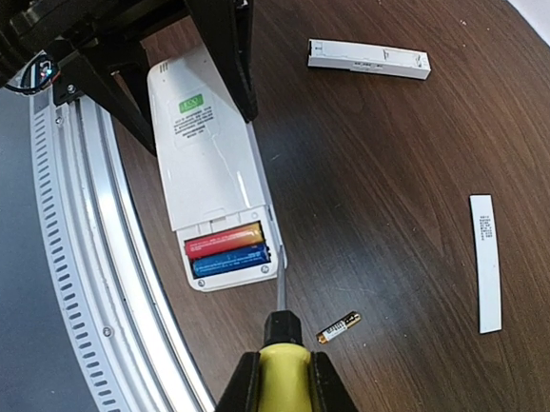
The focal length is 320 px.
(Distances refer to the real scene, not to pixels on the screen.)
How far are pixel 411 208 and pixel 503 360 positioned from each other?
0.678 feet

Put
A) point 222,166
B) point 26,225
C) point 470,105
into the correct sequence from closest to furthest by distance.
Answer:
1. point 222,166
2. point 26,225
3. point 470,105

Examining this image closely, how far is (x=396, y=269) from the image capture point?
0.980 ft

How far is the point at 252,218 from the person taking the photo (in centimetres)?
15.7

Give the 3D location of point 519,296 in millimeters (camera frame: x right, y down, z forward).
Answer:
(274, 105, 282)

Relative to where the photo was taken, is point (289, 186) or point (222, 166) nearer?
point (222, 166)

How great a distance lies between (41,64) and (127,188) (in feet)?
0.996

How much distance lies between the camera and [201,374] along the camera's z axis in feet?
0.911

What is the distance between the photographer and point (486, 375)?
0.861 ft

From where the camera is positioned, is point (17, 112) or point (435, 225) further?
point (17, 112)

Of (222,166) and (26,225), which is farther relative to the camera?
(26,225)

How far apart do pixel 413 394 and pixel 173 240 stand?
288mm

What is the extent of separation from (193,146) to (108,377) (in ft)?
0.885

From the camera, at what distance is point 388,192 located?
1.048ft

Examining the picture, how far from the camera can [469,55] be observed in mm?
369

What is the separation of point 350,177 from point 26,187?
0.399 meters

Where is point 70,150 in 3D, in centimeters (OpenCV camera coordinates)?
(-25.3, -6.6, 34.2)

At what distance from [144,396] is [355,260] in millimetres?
254

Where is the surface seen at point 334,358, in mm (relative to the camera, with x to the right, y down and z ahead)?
(55, 144, 279)

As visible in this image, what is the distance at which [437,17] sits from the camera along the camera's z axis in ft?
1.278

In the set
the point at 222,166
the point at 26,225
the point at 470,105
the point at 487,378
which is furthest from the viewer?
the point at 470,105

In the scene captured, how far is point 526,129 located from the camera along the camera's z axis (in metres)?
0.337

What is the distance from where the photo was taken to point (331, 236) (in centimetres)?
31.0
